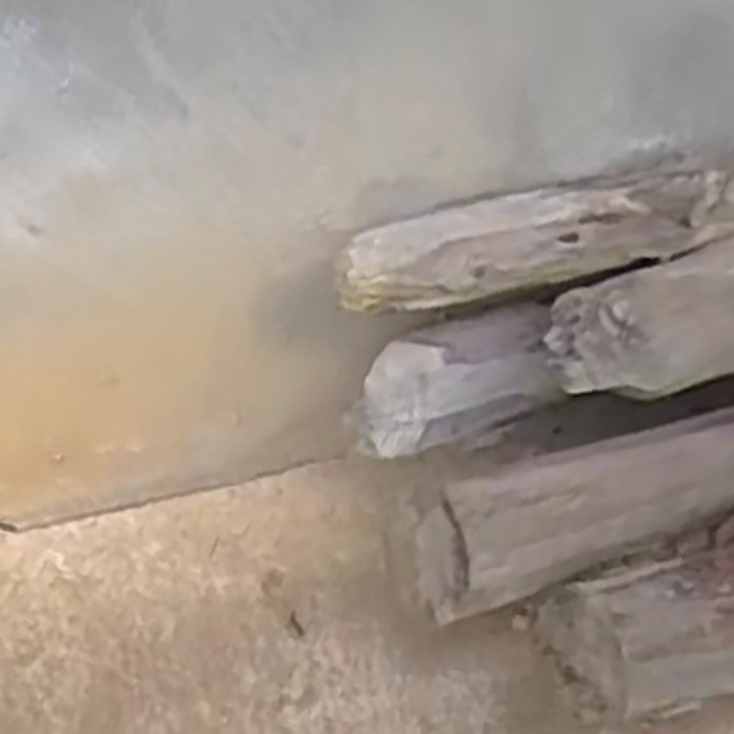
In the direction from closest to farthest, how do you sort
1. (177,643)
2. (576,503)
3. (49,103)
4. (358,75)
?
1. (49,103)
2. (358,75)
3. (576,503)
4. (177,643)

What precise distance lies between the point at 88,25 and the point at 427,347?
35.7 centimetres

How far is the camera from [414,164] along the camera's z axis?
2.609 ft

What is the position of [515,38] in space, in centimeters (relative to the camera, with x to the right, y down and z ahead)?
(9.1, -20.4, 73.2)

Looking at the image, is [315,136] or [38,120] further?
[315,136]

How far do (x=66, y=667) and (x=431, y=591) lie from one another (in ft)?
1.111

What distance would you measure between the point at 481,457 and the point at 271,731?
0.994 feet

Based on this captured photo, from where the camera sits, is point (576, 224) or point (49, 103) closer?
point (49, 103)

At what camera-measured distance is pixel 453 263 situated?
78.4cm

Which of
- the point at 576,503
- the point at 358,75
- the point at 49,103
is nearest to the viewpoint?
the point at 49,103

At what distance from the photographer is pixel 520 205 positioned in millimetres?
805

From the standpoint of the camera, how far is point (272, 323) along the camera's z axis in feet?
2.926

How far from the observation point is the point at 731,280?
80.8 centimetres

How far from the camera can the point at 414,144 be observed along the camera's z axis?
30.76 inches

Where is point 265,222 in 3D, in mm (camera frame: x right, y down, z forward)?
(-72, -101, 801)

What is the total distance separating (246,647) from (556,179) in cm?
46.7

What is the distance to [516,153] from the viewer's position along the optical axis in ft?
2.667

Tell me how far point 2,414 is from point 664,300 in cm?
50.7

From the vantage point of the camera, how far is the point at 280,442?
103.5 centimetres

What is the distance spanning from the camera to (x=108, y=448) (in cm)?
96.4

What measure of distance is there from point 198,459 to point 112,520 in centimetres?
10.1

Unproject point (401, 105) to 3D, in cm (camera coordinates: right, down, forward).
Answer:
(2.1, -16.8, 75.0)

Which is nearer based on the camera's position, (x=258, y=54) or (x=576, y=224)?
(x=258, y=54)
